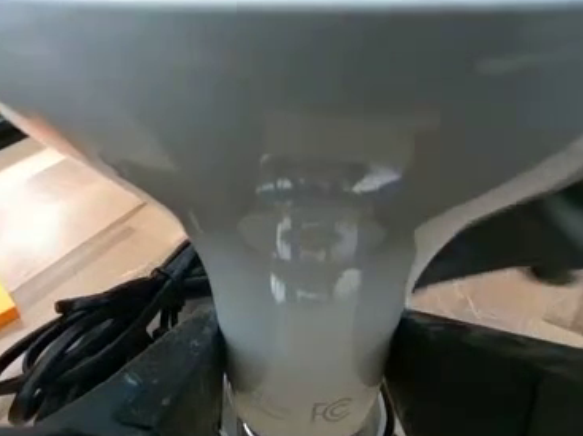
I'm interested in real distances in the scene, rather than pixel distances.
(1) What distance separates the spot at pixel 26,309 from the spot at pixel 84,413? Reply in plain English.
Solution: approx 8.0 inches
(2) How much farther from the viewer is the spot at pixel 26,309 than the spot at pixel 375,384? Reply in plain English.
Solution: Just about 5.4 inches.
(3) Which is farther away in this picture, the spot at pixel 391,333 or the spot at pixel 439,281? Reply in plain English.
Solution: The spot at pixel 439,281 is the more distant one.
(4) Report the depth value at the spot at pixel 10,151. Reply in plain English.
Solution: I'd say 14.1 inches.
